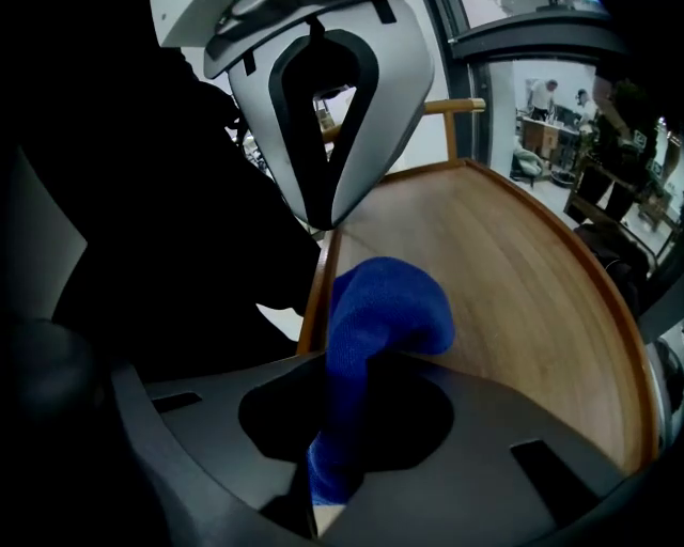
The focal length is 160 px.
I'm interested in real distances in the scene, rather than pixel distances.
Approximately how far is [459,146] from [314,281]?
887 mm

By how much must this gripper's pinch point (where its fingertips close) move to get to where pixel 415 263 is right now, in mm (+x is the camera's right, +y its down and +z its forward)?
(76, -63, 53)

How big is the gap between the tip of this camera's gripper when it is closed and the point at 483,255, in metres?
0.16

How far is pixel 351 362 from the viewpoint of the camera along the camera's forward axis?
0.08 meters

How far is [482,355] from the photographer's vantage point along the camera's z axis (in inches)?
3.40

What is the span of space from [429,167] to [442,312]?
33.4 centimetres

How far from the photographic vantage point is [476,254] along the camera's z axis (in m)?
0.14

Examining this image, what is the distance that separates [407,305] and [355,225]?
184 millimetres

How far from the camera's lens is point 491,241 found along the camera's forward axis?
140 millimetres

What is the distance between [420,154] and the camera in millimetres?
590

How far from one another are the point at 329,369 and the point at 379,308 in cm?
4.3

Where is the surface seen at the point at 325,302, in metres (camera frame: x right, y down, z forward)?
(-0.023, 0.030, 0.155)

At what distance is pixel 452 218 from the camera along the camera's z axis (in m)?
0.18

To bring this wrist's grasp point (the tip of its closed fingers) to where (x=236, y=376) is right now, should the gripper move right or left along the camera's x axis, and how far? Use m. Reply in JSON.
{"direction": "left", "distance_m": 0.039}

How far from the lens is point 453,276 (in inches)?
5.31

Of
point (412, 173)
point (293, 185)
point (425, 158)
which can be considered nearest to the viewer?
point (293, 185)

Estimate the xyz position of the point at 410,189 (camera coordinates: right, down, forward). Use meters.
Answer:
(0.114, -0.151, 0.265)

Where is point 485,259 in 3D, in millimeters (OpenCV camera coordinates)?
(136, -13, 132)

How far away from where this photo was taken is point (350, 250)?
0.21 m

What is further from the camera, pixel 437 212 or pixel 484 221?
pixel 437 212

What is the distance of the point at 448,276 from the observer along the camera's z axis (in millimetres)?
137

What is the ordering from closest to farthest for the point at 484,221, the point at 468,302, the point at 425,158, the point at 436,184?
1. the point at 468,302
2. the point at 484,221
3. the point at 436,184
4. the point at 425,158

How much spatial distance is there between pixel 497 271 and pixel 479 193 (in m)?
0.16

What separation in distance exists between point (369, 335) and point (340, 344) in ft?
0.05

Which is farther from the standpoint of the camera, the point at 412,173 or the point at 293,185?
the point at 412,173

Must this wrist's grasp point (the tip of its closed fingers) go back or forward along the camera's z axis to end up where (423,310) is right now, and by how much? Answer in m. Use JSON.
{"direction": "back", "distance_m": 0.024}

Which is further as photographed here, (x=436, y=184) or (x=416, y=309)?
(x=436, y=184)
